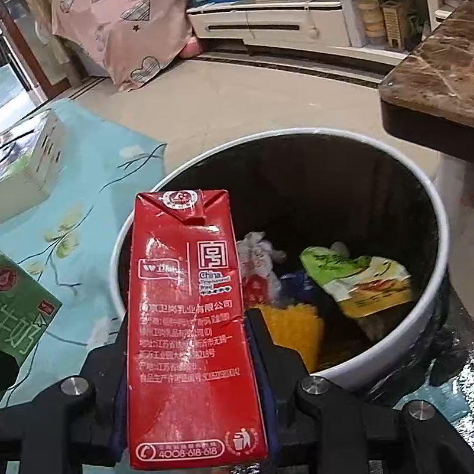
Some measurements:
Give me the range from the camera to the bin at 305,187.
A: 13.6 centimeters
B: 29.0 centimeters
C: 132.4 centimeters
D: 61.9 centimeters

B

Find the true width of the red carton.
A: 3.1 centimeters
B: 1.5 centimeters

A

From where this photo was taken, how far away is the red carton?
A: 46.7 centimeters
B: 7.9 centimeters
C: 25.9 centimeters
D: 14.3 centimeters

B

Measure how far the red carton at 194,411 and the bin at 305,187 are from each other.
A: 24.2 centimeters
B: 49.6 centimeters
C: 101.8 centimeters

A

